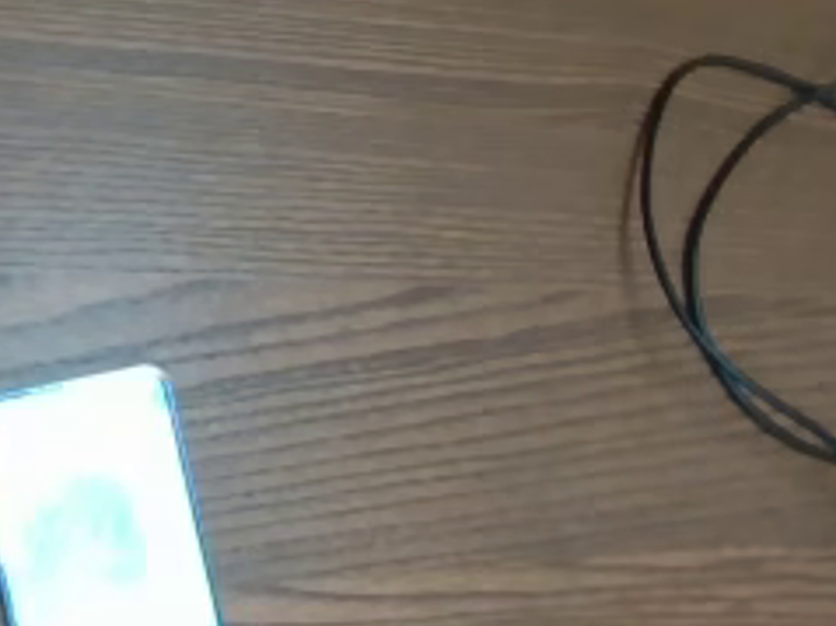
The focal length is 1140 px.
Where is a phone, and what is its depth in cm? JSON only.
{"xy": [75, 442], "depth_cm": 41.2}
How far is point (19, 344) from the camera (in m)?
0.420
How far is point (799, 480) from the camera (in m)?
0.551
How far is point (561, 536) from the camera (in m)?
0.495
